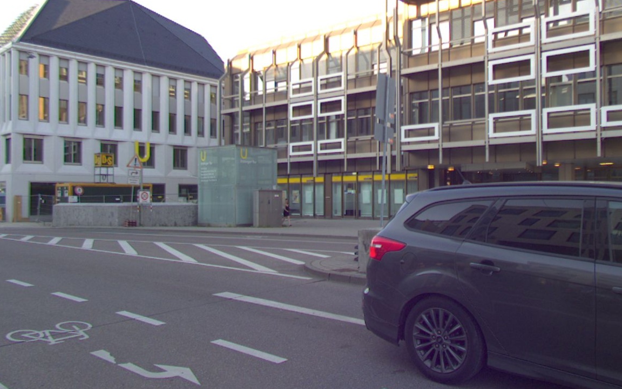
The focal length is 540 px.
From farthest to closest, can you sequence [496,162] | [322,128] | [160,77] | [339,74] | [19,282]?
[160,77], [322,128], [339,74], [496,162], [19,282]

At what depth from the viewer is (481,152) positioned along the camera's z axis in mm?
26564

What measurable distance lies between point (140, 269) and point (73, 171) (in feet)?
125

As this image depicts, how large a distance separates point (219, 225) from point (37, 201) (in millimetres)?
18122

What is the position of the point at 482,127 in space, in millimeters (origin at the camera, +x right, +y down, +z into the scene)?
(8628, -3245, 26560)

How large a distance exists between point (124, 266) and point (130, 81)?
4075cm

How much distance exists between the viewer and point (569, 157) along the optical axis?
78.2ft

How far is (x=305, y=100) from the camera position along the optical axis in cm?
3647

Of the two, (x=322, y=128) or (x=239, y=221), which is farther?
(x=322, y=128)

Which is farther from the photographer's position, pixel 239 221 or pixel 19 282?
pixel 239 221

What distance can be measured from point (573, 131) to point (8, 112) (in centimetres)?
4005

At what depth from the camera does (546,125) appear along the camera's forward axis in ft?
77.1

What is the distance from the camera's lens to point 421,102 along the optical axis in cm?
2908

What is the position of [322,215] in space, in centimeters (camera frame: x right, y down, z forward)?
(80, 143, 3768)

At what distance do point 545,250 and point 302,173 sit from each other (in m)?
34.8

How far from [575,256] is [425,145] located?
25.9 m

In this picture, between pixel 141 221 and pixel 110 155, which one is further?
pixel 110 155

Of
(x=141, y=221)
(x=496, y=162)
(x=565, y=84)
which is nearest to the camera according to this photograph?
(x=565, y=84)

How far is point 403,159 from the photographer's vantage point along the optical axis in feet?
107

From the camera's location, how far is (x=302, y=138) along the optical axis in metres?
38.5

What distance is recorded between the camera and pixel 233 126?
4328 centimetres

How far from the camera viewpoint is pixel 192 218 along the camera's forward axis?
30019mm

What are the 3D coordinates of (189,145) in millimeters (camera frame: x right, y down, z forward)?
(-11536, -4588, 52354)
